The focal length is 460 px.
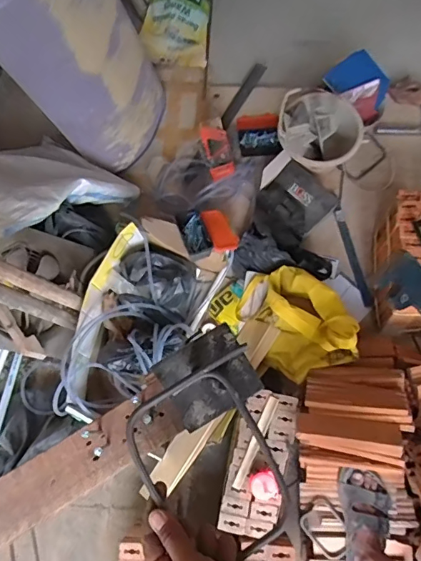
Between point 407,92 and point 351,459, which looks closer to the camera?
point 351,459

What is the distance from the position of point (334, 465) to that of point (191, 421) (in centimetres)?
76.7

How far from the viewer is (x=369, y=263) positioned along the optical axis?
144.9 cm

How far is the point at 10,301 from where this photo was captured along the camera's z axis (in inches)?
40.62

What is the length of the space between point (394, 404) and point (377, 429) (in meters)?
0.073

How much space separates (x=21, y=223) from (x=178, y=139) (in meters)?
0.687

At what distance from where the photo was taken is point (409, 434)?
1.109 meters

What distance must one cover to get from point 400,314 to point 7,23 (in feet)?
4.099

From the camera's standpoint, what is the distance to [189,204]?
1.455 meters

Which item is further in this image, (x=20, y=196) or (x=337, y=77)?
(x=337, y=77)

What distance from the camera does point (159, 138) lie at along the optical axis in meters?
1.640

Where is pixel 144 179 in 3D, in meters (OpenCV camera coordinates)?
(-0.221, -0.331, 1.521)

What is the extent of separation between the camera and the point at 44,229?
1314 millimetres

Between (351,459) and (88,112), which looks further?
(88,112)

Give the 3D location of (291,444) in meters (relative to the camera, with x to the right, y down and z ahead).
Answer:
(0.197, 0.404, 1.122)

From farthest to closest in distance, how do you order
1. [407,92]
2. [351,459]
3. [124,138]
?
[407,92]
[124,138]
[351,459]

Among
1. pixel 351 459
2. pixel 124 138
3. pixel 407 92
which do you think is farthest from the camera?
pixel 407 92

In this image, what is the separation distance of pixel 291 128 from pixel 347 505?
3.360 ft

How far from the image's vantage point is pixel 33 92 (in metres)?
1.240

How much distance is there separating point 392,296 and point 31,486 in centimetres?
38.1

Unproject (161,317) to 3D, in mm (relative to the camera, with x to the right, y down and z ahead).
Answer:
(-142, 106, 1299)

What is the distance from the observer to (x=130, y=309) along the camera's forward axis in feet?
4.239

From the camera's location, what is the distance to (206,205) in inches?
58.42
